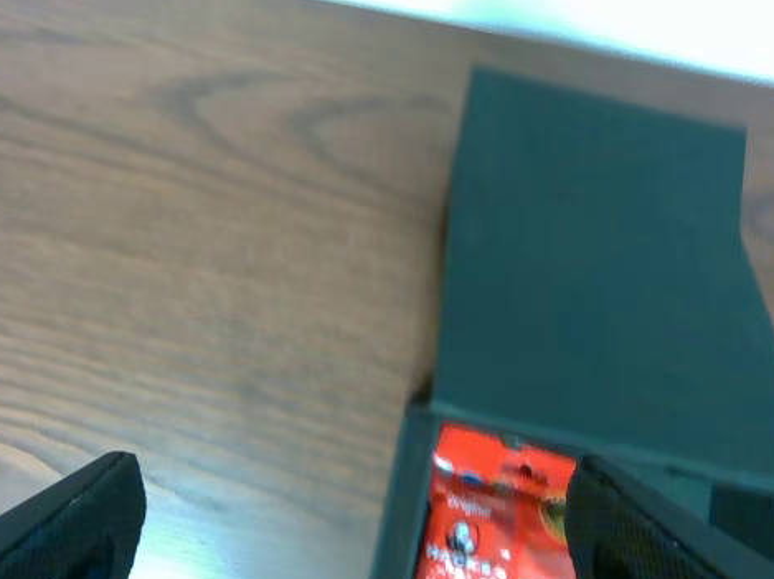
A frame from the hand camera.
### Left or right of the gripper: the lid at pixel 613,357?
right

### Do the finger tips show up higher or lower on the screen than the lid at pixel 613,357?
lower

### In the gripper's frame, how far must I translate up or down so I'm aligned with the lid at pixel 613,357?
down by 0.086 m

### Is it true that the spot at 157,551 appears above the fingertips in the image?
no

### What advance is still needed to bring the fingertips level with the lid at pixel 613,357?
0.173 m

